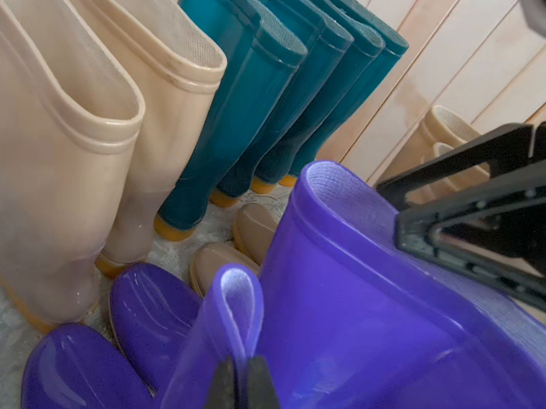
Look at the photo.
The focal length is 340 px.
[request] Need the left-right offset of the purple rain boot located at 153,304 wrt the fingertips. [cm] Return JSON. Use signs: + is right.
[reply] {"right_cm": -8.2}
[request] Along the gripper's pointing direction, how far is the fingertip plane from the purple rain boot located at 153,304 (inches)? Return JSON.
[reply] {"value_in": 6.8}
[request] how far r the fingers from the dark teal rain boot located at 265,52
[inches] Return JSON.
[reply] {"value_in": 9.2}
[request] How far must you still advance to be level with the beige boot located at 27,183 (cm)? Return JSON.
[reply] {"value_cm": 12.0}
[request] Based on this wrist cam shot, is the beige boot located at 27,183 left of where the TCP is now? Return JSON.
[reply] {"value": true}
